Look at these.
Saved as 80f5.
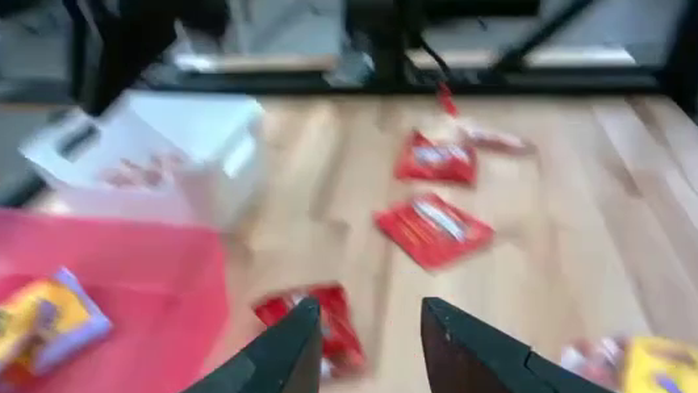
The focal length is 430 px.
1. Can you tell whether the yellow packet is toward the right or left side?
right
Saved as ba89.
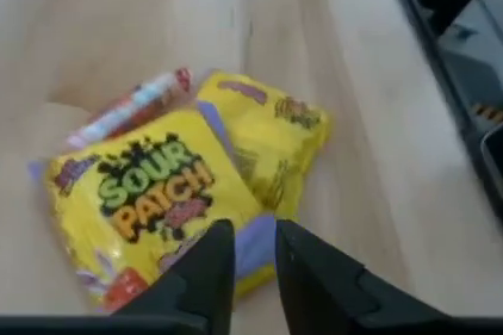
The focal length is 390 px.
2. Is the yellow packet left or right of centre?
left
